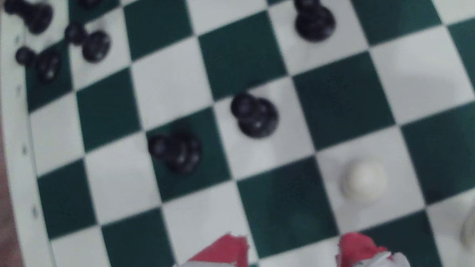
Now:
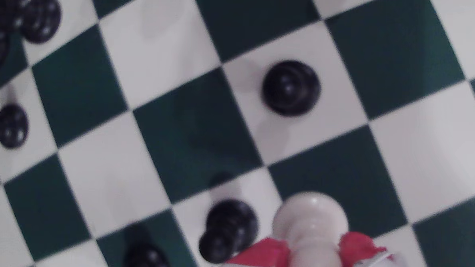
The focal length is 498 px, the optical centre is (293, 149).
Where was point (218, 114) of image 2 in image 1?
[260, 40]
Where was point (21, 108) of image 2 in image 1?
[108, 35]
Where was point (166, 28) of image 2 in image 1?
out of view
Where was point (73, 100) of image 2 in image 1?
[153, 29]
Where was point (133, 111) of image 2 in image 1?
[198, 37]
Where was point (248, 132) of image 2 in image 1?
[281, 53]
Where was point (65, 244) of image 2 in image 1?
[118, 137]
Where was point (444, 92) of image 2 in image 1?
[427, 32]
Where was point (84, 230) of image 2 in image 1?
[138, 125]
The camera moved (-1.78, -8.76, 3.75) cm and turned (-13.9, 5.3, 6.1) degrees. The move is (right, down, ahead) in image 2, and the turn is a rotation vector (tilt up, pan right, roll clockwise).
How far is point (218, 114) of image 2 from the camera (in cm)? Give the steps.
Match in image 1: (260, 40)
Lens distortion: small
Without the rotation = (260, 40) rotated by (13.9, -5.3, -6.1) degrees = (189, -91)
Parallax in y = -91 - 114 = -205 px
Pixels from centre = -91 - 149 = -240 px
Depth = (focal length * move down - pixels from centre * move ahead) / parallax = (498 * (-8.76) - (-240) * 3.75) / (-205) = (-4362.48 - (-900)) / (-205) = -3462.48 / (-205) = 16.9 cm
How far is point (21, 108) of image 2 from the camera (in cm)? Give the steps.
Match in image 1: (108, 35)
Lens distortion: too large to triangulate
Depth ~ 17.3 cm
